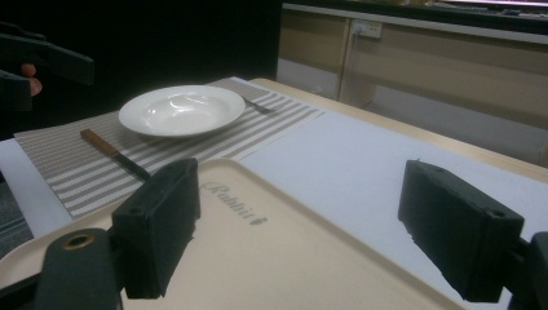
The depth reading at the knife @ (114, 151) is 16.4 in.
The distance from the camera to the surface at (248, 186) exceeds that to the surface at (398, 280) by 4.2 in.
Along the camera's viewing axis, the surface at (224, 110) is 20.2 in out.
